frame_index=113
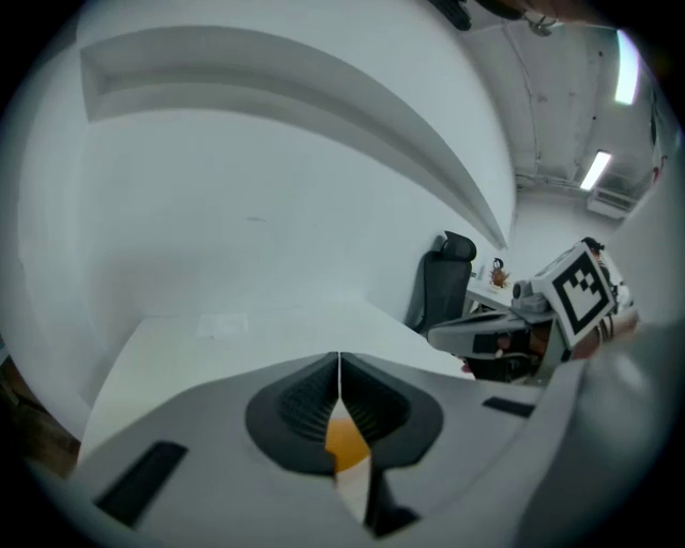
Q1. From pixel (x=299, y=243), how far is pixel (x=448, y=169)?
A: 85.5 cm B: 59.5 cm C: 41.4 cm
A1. A

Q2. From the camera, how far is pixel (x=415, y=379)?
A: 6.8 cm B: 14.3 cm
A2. A

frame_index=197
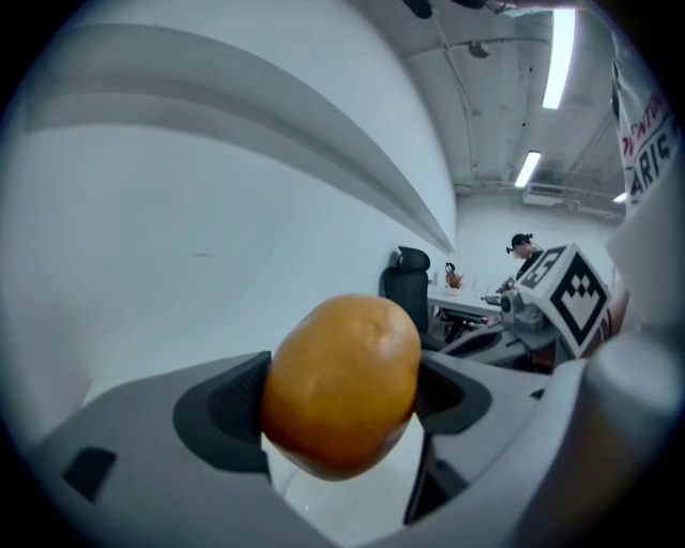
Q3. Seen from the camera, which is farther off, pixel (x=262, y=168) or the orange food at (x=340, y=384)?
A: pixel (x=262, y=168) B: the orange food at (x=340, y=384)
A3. A

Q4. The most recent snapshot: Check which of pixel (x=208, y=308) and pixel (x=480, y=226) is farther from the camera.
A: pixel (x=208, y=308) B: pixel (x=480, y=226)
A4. B

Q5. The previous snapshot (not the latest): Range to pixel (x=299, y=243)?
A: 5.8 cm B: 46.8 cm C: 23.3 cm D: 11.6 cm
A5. B

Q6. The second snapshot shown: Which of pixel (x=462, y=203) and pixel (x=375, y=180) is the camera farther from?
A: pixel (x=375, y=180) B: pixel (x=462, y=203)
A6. B

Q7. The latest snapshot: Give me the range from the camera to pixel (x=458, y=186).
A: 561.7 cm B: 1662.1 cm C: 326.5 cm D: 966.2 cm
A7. C

